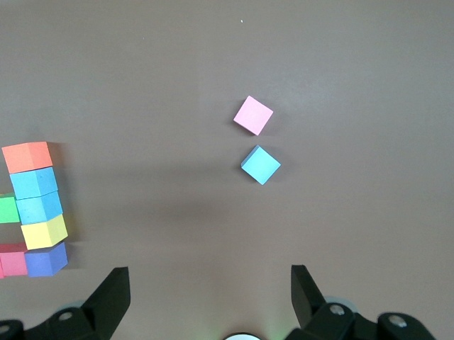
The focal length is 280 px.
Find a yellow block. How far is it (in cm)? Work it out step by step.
Pixel: (45, 234)
Endpoints: (42, 222), (48, 246)
Span in pixels = sqrt((48 - 42)^2 + (246 - 222)^2) = 25 px
Actual span: about 5.9 cm
Depth = focal length * actual span / span in pixels = 280 * 5.9 / 25 = 66.1 cm
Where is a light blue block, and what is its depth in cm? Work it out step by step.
Pixel: (37, 209)
Endpoints: (37, 197), (42, 221)
Span in pixels = sqrt((42 - 37)^2 + (221 - 197)^2) = 25 px
Actual span: about 5.5 cm
Depth = focal length * actual span / span in pixels = 280 * 5.5 / 25 = 61.6 cm
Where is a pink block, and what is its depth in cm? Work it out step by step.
Pixel: (252, 116)
Endpoints: (245, 128), (261, 103)
Span in pixels = sqrt((261 - 245)^2 + (128 - 103)^2) = 30 px
Actual span: about 6.0 cm
Depth = focal length * actual span / span in pixels = 280 * 6.0 / 30 = 56.0 cm
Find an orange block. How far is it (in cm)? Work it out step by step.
Pixel: (27, 156)
Endpoints: (24, 143), (29, 170)
Span in pixels = sqrt((29 - 24)^2 + (170 - 143)^2) = 27 px
Actual span: about 6.0 cm
Depth = focal length * actual span / span in pixels = 280 * 6.0 / 27 = 62.2 cm
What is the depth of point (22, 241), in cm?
70.0
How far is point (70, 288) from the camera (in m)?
0.720
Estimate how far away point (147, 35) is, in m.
0.603
